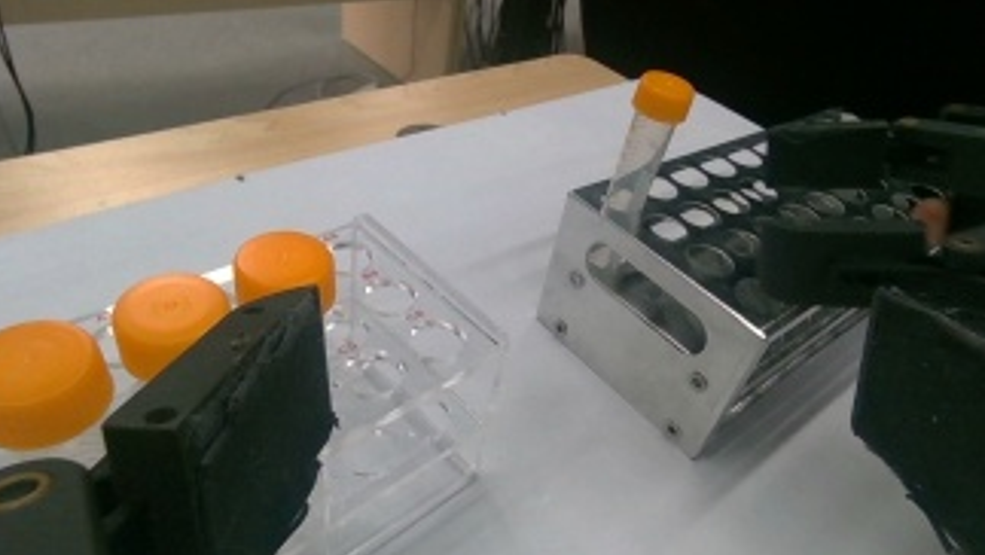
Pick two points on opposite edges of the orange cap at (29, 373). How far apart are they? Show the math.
Actual size ≈ 2.2 cm
Endpoints: (7, 328), (62, 439)
Apparent size = √((62 - 7)² + (439 - 328)²) = 124 px
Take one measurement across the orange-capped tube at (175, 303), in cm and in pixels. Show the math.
Actual size ≈ 2.1 cm
Endpoints: (119, 350), (206, 278)
Apparent size = √((206 - 119)² + (350 - 278)²) = 113 px
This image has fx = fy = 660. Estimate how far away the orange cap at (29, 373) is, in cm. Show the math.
Distance from the camera = focal length · actual size / apparent size = 660 · 2.2 / 124 = 11.7 cm
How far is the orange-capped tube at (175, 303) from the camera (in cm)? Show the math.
Distance from the camera = focal length · actual size / apparent size = 660 · 2.1 / 113 = 12.3 cm
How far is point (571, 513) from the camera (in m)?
0.248
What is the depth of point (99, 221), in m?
0.320
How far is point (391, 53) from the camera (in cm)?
204.7
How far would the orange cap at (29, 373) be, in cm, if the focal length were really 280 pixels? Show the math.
Distance from the camera = focal length · actual size / apparent size = 280 · 2.2 / 124 = 5.0 cm
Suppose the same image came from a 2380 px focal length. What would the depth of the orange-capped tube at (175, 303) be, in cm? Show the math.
Distance from the camera = focal length · actual size / apparent size = 2380 · 2.1 / 113 = 44.2 cm
